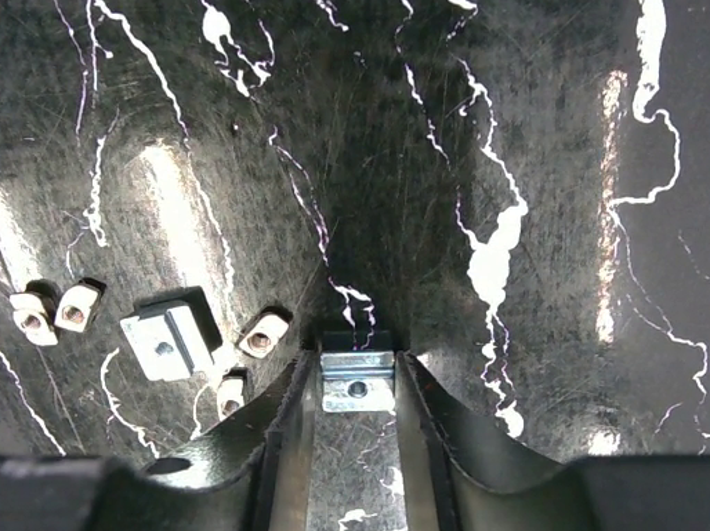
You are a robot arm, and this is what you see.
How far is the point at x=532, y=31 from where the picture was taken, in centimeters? Roughly 11.9 centimeters.
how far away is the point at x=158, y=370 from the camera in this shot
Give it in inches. Roughly 5.7 inches.
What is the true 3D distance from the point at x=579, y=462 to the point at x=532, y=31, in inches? Roughly 4.3 inches.
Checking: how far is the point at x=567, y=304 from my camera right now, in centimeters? Roughly 14.4 centimeters.
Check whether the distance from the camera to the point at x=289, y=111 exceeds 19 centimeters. No.
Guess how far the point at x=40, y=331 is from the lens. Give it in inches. Roughly 5.6 inches.
